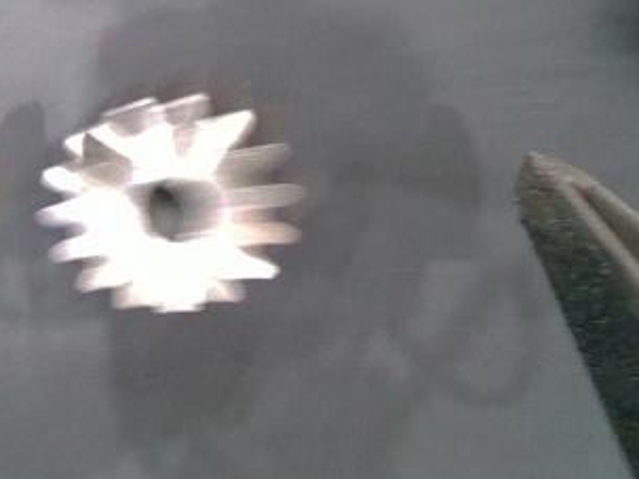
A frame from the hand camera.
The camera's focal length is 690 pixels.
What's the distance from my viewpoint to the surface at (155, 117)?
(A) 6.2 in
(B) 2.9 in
(A) 6.2 in
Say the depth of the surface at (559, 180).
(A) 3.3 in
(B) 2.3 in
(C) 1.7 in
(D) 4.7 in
(D) 4.7 in
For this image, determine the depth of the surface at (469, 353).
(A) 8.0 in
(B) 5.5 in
(A) 8.0 in
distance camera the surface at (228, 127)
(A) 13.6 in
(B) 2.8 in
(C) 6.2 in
(C) 6.2 in
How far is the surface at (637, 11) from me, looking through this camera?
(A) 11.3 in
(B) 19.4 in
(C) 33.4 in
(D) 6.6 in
(D) 6.6 in
